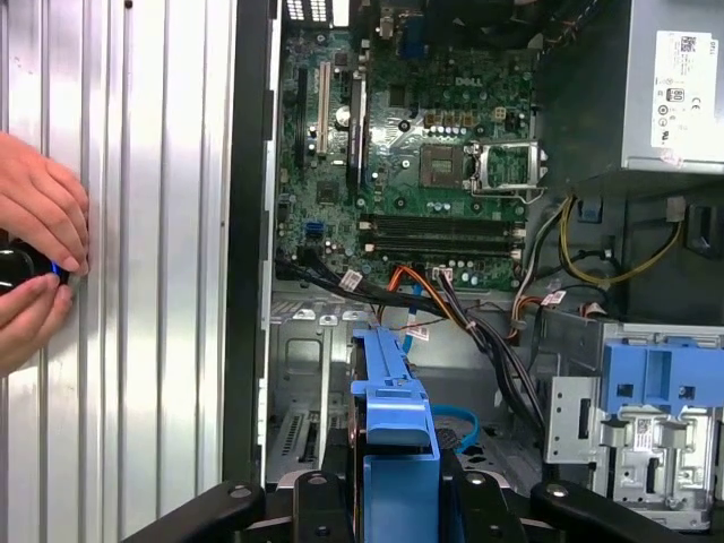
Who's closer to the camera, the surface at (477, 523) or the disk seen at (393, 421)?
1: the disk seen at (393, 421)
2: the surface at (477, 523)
2: the surface at (477, 523)
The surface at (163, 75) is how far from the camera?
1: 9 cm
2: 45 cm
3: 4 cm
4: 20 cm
2: 45 cm
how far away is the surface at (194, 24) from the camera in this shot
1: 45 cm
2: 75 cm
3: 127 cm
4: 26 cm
1: 45 cm
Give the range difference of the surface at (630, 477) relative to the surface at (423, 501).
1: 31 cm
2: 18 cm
2: 18 cm
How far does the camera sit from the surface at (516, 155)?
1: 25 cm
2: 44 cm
2: 44 cm
